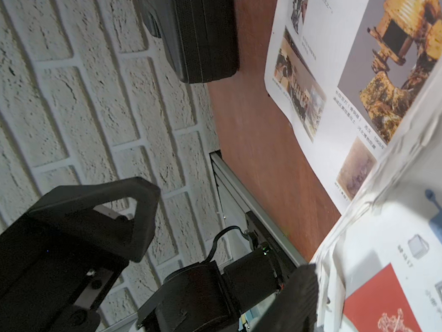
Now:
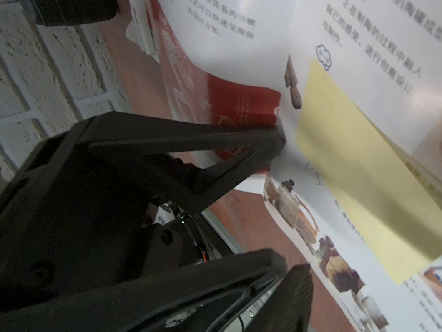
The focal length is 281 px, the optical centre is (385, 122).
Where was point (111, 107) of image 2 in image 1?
[199, 137]
